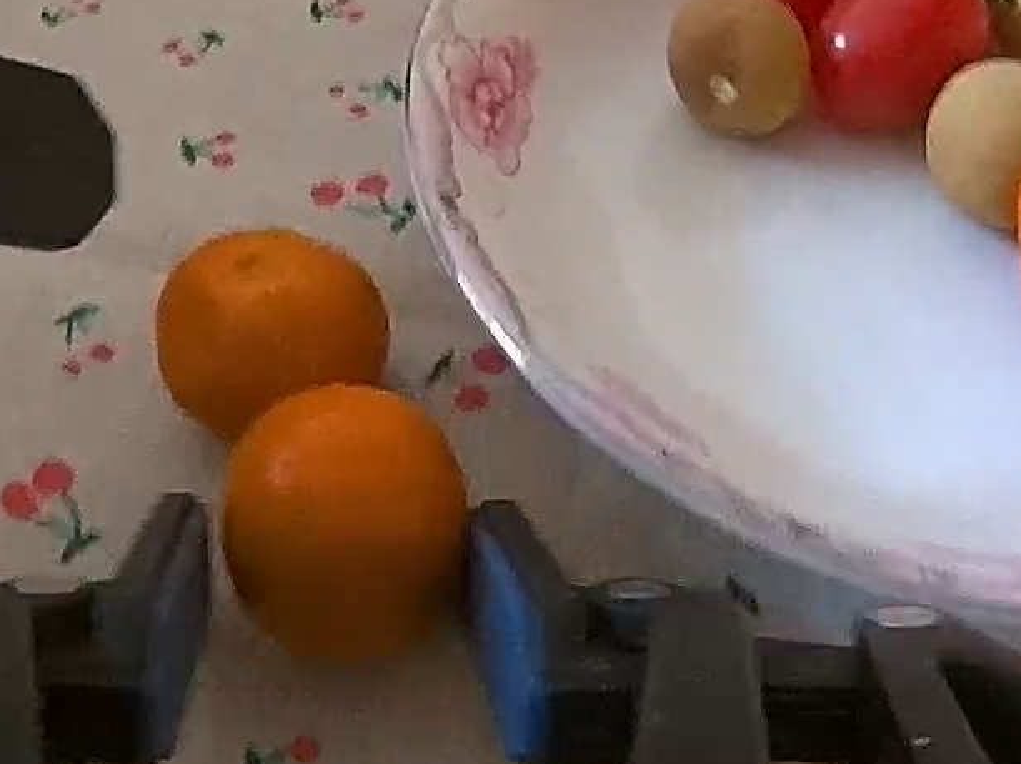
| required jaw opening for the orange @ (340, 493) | 0.026 m. |
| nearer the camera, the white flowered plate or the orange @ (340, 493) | The orange. |
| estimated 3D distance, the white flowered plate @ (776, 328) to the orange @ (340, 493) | 0.086 m. |
